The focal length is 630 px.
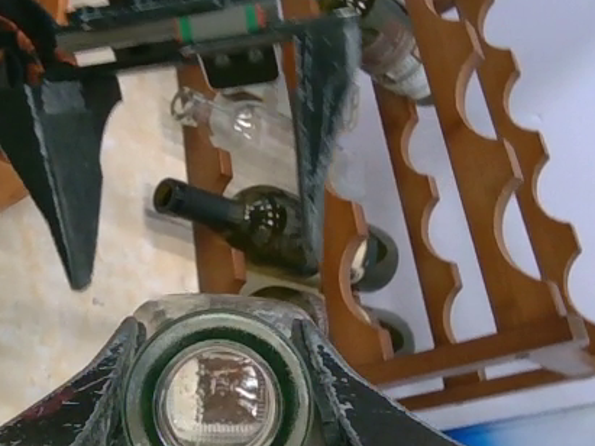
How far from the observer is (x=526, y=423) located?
0.405m

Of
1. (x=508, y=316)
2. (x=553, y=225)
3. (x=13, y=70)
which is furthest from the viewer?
(x=553, y=225)

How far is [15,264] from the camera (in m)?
0.371

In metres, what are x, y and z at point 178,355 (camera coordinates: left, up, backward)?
(0.021, -0.023, -0.107)

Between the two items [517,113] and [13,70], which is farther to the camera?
[517,113]

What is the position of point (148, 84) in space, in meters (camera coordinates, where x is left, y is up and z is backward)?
(0.135, 0.124, -0.560)

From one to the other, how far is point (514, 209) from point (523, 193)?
0.127 metres

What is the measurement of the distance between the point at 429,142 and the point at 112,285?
0.484 metres

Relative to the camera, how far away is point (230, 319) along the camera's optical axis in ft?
0.363

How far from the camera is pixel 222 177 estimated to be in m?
0.539

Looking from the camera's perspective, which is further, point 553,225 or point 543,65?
point 543,65

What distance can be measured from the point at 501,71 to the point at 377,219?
8.61 inches

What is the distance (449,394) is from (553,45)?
19.16 inches

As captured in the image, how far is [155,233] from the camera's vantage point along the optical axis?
495mm

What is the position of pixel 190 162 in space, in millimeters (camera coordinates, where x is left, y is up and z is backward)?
(97, 54, -563)

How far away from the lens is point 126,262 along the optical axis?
45.6 cm

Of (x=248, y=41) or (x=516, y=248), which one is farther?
(x=516, y=248)

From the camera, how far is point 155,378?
0.102 meters

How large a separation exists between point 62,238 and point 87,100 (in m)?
0.068

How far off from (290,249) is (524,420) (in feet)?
0.767

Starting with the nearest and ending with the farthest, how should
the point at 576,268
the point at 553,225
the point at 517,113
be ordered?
the point at 553,225 → the point at 576,268 → the point at 517,113

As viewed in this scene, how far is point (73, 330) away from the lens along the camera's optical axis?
391 millimetres

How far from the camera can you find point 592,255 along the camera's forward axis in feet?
2.177
